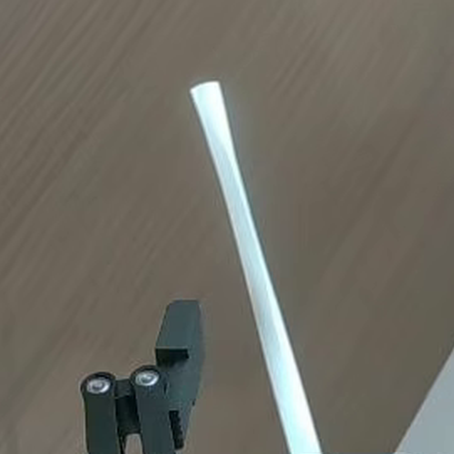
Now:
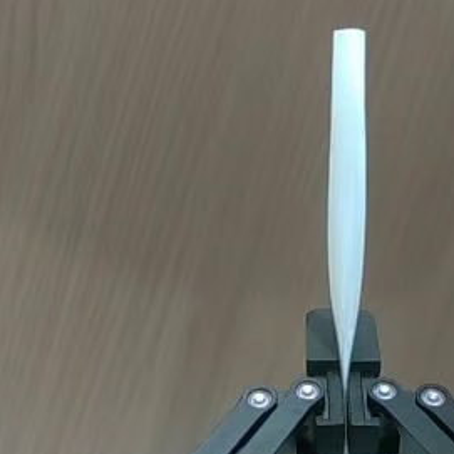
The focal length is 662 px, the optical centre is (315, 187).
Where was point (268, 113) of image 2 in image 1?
[144, 152]
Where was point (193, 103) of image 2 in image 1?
[67, 115]
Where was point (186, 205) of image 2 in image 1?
[24, 224]
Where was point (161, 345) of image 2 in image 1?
out of view
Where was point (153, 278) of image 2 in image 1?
out of view
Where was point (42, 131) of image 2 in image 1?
out of view
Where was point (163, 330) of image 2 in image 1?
out of view
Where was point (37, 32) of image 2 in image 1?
out of view
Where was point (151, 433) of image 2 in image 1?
out of view
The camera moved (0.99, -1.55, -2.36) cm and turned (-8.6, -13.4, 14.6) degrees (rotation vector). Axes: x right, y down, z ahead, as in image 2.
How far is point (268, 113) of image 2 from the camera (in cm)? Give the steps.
Match in image 1: (144, 152)
Lens distortion: small
Without the rotation = (144, 152) rotated by (8.6, 13.4, -14.6) degrees = (284, 79)
Parallax in y = 79 - 113 = -34 px
Pixels from centre = 79 - 187 = -108 px
Depth = (focal length * move down - pixels from centre * move ahead) / parallax = (662 * (-1.55) - (-108) * (-2.36)) / (-34) = (-1026.1 - 254.88) / (-34) = -1280.98 / (-34) = 37.7 cm
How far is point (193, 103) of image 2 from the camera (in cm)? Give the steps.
Match in image 1: (67, 115)
Lens distortion: small
Without the rotation = (67, 115) rotated by (8.6, 13.4, -14.6) degrees = (206, 64)
Parallax in y = 64 - 103 = -39 px
Pixels from centre = 64 - 187 = -123 px
Depth = (focal length * move down - pixels from centre * move ahead) / parallax = (662 * (-1.55) - (-123) * (-2.36)) / (-39) = (-1026.1 - 290.28) / (-39) = -1316.38 / (-39) = 33.8 cm
